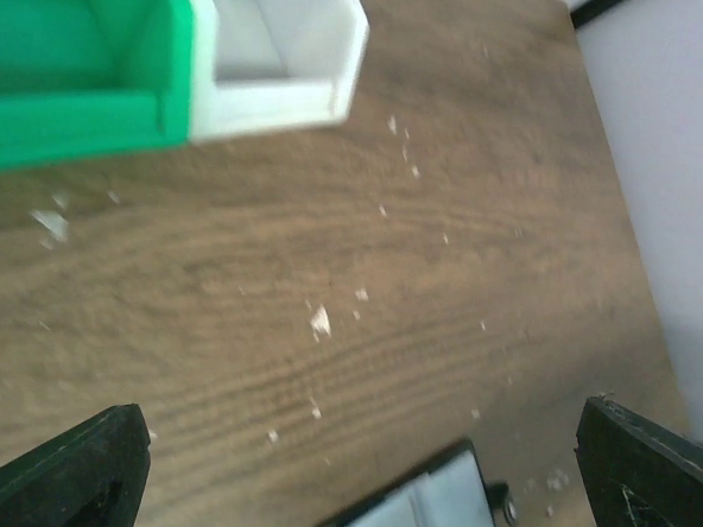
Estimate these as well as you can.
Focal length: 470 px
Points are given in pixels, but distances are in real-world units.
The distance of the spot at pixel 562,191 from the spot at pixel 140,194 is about 20 in.
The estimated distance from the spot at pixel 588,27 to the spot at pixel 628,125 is 8 in.
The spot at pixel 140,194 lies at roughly 10 in from the camera.
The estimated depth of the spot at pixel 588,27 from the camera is 31 in.
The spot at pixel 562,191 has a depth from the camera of 23 in.
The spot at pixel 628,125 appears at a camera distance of 30 in.
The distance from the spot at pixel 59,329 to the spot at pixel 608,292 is 24 in.
